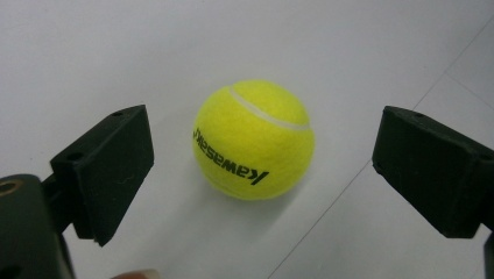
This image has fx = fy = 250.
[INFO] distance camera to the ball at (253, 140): 11.1 cm
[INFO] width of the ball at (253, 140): 6.1 cm
